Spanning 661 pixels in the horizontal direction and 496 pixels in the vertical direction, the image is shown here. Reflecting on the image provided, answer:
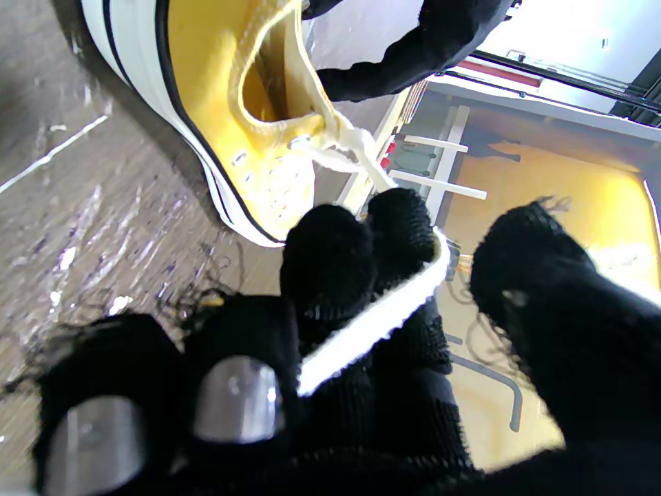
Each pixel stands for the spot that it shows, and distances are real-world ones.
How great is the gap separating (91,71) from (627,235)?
84.9 cm

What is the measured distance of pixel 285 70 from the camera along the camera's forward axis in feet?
0.51

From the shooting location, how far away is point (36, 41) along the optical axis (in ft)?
0.34

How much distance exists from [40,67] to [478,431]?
0.57 meters

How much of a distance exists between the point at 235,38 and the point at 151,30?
0.03 meters

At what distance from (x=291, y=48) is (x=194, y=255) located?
6.28 inches

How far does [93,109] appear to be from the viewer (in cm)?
13.3

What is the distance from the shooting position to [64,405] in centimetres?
5.5

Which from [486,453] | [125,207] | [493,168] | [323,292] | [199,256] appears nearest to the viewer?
[323,292]

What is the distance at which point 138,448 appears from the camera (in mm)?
57

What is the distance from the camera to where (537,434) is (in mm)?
523

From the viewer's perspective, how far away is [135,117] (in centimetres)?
15.7

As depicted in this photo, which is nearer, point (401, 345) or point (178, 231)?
point (401, 345)

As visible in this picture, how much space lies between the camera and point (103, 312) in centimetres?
17.9

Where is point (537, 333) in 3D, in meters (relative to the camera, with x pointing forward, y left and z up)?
(0.067, -0.034, -0.014)

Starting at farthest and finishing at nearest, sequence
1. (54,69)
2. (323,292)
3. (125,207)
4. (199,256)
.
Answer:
(199,256)
(125,207)
(54,69)
(323,292)

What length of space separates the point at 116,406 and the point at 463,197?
752 millimetres

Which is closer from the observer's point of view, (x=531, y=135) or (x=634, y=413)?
(x=634, y=413)

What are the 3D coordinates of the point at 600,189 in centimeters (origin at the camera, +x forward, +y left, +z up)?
(78.0, -50.8, 11.0)

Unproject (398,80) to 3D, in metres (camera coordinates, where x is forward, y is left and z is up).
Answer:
(0.214, -0.036, 0.092)

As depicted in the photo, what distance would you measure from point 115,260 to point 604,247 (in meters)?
0.78

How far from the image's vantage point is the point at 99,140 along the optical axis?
140mm
